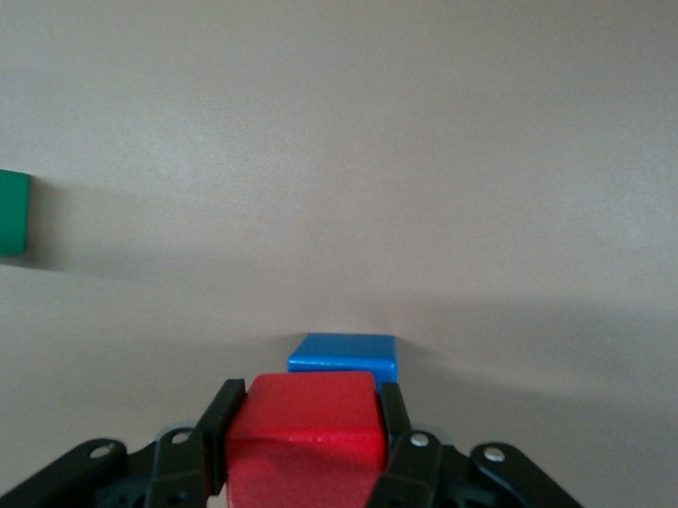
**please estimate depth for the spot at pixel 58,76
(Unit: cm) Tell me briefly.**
Estimated at 24.9 centimeters.

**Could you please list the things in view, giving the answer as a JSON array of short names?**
["red block", "blue block", "green block", "black gripper", "plain grey surface"]

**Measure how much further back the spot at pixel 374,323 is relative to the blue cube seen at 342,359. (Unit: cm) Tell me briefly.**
by 4.5 centimeters

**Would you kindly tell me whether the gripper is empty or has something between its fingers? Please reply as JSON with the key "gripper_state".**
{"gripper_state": "has something between its fingers"}

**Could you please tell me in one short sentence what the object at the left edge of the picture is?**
It is a green block, partly cut off by the edge of the picture.

